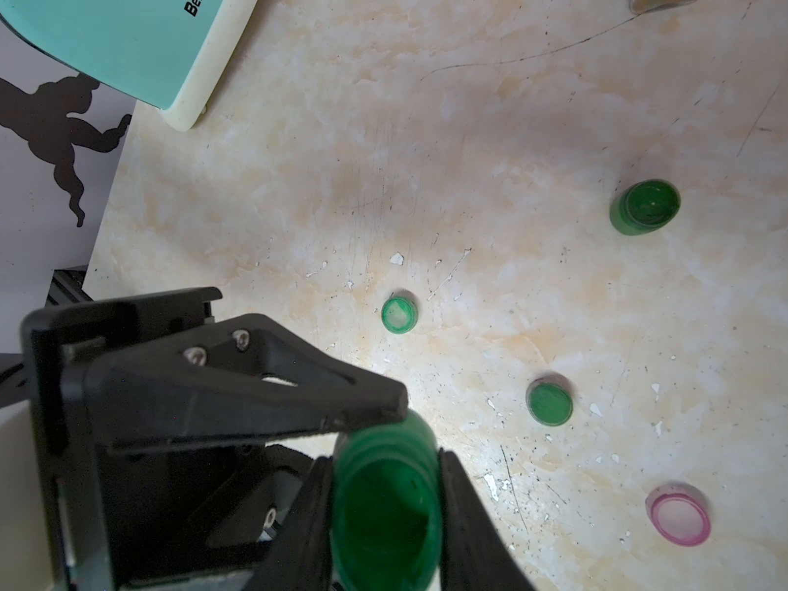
(1) how wide the small green cap at x=398, y=315 is?
(A) 2.4 inches
(B) 1.3 inches
(C) 0.7 inches
(D) 4.5 inches
Solution: B
(2) Give me the range from the camera to the small green cap at x=398, y=315.
(A) 12.2 inches
(B) 25.4 inches
(C) 52.8 inches
Solution: A
